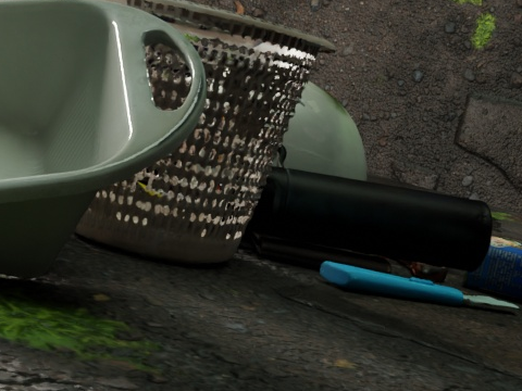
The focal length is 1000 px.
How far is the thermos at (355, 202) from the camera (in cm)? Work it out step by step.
Edges: (260, 195), (492, 227)
Physical size parallel to the image plane ≈ 21.7 cm
Apparent size = √((492 - 260)² + (227 - 195)²) = 234 px
Depth = focal length × physical size / apparent size = 1000 × 21.7 / 234 = 92.7 cm
